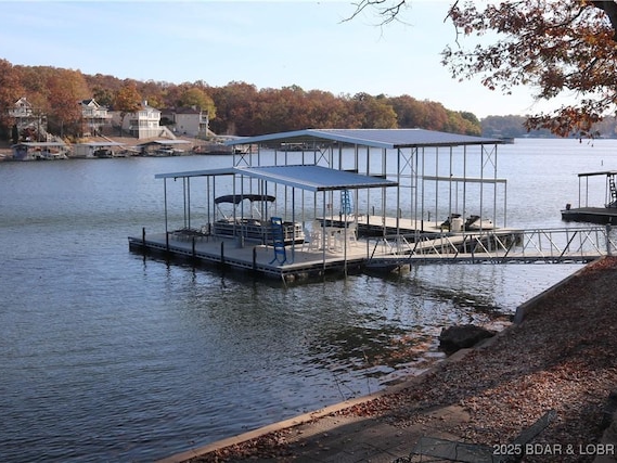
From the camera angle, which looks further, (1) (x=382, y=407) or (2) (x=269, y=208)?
(2) (x=269, y=208)

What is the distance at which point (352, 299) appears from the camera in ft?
76.7

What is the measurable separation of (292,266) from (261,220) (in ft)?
17.1

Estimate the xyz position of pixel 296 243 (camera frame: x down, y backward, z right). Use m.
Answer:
(0.47, -30.12, -0.48)

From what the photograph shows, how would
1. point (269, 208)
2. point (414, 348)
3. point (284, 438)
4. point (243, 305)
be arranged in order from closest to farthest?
point (284, 438) → point (414, 348) → point (243, 305) → point (269, 208)

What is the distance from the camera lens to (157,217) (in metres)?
45.6

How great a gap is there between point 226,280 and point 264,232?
155 inches

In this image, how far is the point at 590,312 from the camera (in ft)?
53.6

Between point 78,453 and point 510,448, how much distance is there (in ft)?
23.2

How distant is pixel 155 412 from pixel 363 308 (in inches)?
375

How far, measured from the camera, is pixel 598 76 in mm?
12067

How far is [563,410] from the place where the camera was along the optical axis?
412 inches

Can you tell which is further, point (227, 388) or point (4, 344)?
point (4, 344)

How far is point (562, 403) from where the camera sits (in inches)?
426

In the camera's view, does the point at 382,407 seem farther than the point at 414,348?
No

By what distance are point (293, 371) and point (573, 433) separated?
25.4 ft

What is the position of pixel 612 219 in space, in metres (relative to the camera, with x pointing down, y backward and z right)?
(-0.64, -40.75, 16.30)

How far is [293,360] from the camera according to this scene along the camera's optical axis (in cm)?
1708

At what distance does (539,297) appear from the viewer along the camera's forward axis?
60.9 feet

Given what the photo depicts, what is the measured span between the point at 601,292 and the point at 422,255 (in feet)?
31.1

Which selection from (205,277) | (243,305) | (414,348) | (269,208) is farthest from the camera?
(269,208)

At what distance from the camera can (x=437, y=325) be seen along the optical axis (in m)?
20.2

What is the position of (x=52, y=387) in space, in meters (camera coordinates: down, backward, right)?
(3.20, -15.44, -5.24)
